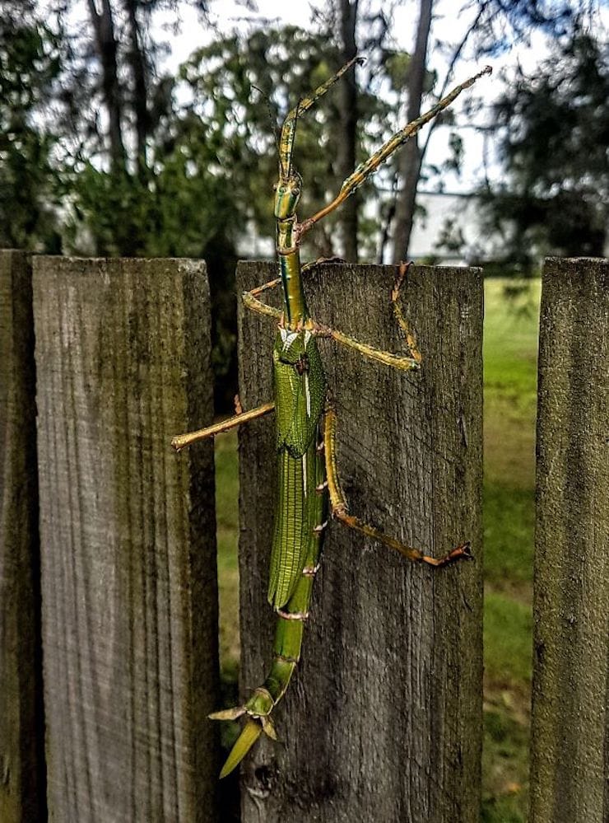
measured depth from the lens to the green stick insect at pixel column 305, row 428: 0.44 m
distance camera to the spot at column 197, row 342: 0.48 m
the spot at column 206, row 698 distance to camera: 0.51 m
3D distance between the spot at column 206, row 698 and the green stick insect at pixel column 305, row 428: 0.15 m
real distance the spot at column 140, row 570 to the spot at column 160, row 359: 0.10 m
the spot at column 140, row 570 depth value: 0.50 m
